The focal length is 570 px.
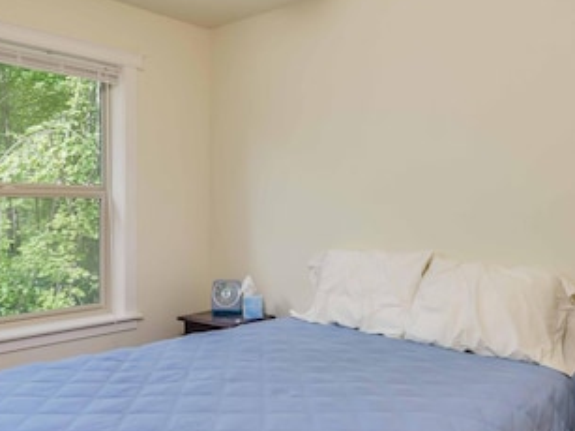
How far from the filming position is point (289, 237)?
11.4 ft

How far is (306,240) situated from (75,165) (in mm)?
1433

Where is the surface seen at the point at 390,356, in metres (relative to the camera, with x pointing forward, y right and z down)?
(2.27, 0.41, 0.56)

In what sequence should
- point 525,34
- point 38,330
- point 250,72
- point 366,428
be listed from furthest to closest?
point 250,72 → point 38,330 → point 525,34 → point 366,428

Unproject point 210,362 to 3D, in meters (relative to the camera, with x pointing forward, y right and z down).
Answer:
(2.18, -0.29, 0.56)

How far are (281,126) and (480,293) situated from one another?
1638 mm

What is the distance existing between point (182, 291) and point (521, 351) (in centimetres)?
226

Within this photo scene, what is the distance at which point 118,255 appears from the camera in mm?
3480

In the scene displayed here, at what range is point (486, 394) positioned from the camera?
1.82 metres

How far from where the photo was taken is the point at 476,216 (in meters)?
2.66

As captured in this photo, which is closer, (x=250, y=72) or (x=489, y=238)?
(x=489, y=238)

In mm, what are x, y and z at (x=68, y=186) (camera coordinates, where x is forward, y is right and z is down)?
(3308, -1263, -172)

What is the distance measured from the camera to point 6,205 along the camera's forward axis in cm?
307

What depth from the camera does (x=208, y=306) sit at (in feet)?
13.0

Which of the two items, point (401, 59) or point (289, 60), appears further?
point (289, 60)

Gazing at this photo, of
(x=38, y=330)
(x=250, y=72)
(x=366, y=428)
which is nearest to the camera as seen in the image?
(x=366, y=428)

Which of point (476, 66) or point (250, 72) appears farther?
point (250, 72)

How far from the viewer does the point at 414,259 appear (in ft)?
9.04

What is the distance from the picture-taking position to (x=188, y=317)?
3474 mm

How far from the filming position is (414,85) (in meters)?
2.86

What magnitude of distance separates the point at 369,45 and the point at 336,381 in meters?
1.86

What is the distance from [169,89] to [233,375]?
2.24m

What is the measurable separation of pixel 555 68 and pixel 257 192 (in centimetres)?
190
